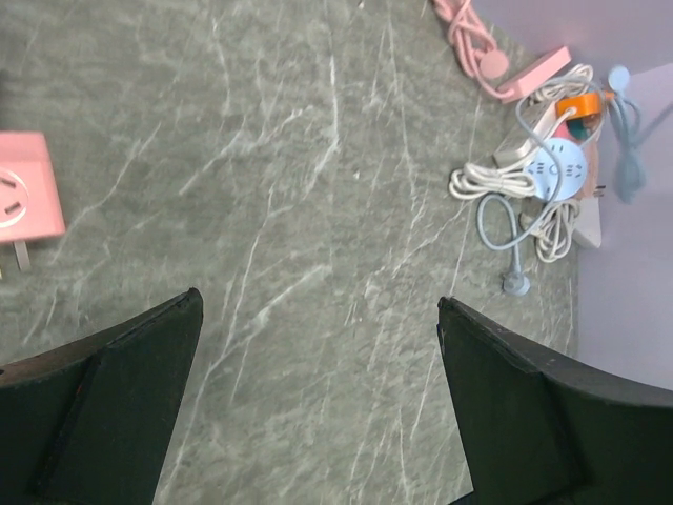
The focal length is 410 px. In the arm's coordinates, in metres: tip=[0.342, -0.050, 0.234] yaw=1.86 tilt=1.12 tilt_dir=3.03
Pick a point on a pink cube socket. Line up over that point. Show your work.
Pink cube socket: pixel (26, 200)
Where the gripper would land: (152, 296)
Gap right in the picture ≈ -0.086 m
Gap up in the picture ≈ 0.053 m
Picture right, in the arm's axes = (cos(yaw), sin(yaw)) = (cos(1.86), sin(1.86)) = (-0.285, 0.958)
Picture up, in the arm's axes = (-sin(yaw), cos(yaw)) = (-0.958, -0.285)
Move = gap right × picture right + gap up × picture up = -0.086 × (-0.285, 0.958) + 0.053 × (-0.958, -0.285) = (-0.026, -0.097) m
Goal = tip + move = (0.342, -0.050) + (-0.026, -0.097) = (0.316, -0.147) m
Length of the move = √((-0.026)² + (-0.097)²) = 0.100 m
Lined up before the move (within 0.02 m)? 0.100 ≥ 0.02, so no
